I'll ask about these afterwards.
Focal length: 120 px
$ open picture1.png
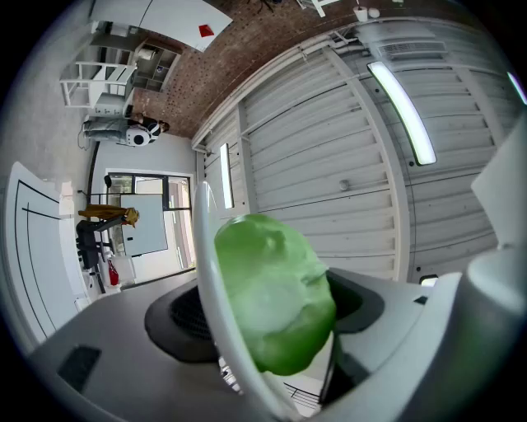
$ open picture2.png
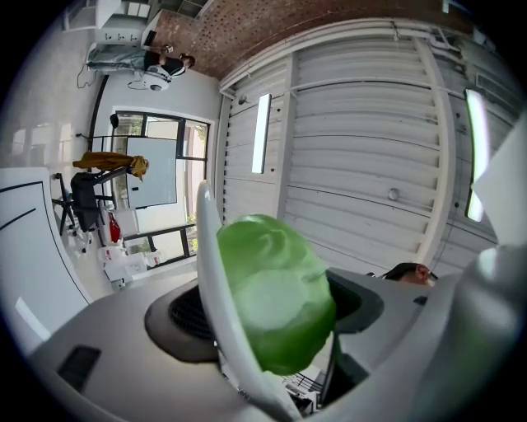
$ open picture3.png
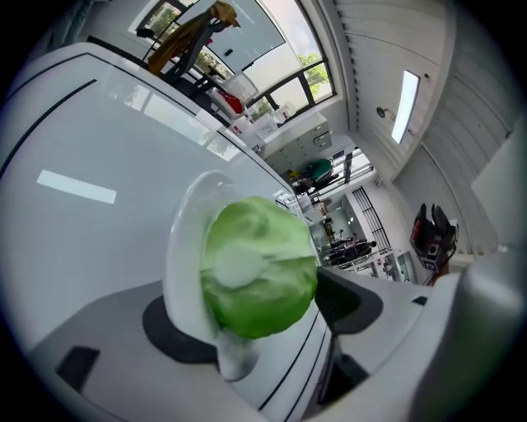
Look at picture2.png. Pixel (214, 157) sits 9 ft from the camera.
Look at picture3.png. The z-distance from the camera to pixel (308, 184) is 13 ft.
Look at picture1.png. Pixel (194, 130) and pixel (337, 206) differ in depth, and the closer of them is pixel (337, 206).
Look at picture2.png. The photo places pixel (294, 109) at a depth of 5 ft.
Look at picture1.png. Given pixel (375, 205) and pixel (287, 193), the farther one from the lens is pixel (287, 193).
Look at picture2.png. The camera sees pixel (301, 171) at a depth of 5 ft.
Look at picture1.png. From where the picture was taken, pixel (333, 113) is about 4 ft away.
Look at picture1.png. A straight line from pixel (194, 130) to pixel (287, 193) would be 10 ft long.
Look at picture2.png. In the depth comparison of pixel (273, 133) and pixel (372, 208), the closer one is pixel (372, 208).
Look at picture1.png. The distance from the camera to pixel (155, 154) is 8 ft.
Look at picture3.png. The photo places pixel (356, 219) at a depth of 19 ft.
